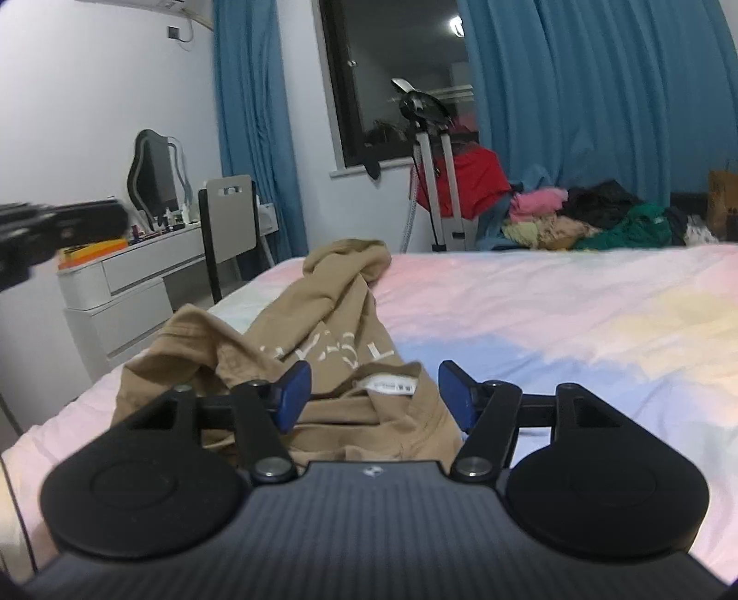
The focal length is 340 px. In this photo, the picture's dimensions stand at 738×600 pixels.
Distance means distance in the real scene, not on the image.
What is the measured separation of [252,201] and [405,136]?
2.874 feet

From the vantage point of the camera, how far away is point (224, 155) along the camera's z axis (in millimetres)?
1880

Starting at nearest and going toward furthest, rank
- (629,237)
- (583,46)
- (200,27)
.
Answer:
(629,237)
(583,46)
(200,27)

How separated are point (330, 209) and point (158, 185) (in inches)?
38.36

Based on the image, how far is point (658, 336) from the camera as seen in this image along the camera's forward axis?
27.7 cm

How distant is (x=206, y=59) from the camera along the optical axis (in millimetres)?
1637

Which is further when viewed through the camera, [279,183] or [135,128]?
[279,183]

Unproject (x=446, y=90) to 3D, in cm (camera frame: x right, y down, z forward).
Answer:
(38.0, -102.7, 156.4)

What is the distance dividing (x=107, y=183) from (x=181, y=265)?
1.882 feet

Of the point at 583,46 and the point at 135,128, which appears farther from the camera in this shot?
the point at 135,128

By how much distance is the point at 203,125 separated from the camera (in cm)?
172.7

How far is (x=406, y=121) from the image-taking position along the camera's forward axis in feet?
5.604

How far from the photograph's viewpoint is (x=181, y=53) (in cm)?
144.6

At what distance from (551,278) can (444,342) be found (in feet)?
0.742

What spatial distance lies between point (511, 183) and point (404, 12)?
1.170 meters

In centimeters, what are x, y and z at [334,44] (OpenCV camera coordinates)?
(-24.0, -143.4, 165.6)

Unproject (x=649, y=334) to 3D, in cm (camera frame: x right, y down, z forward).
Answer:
(30.3, 5.3, 28.4)

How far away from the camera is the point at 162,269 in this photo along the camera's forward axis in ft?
3.927

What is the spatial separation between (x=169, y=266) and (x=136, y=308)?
0.783 ft

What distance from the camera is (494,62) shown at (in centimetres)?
125.4

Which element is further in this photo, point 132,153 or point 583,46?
point 132,153

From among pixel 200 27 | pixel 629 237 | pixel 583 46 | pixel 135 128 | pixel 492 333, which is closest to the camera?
pixel 492 333

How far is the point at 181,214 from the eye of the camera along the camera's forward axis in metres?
1.546
